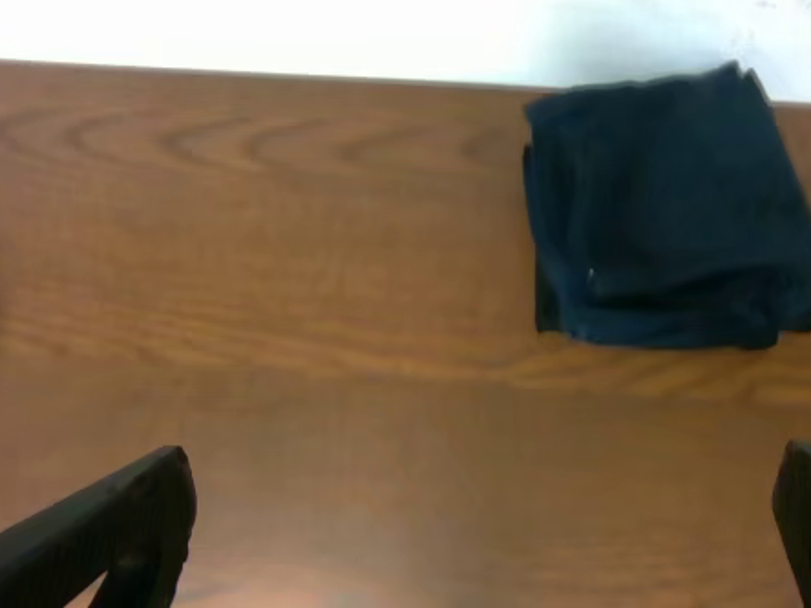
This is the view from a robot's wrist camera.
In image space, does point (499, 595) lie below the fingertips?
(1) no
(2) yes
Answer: (2) yes
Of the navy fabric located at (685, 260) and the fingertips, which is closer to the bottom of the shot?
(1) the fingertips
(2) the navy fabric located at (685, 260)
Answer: (1) the fingertips
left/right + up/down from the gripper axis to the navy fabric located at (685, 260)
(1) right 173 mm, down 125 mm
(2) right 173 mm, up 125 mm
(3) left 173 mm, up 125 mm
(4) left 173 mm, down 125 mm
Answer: (1) right 173 mm, down 125 mm
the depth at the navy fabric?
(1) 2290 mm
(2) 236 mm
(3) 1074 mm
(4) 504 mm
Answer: (4) 504 mm
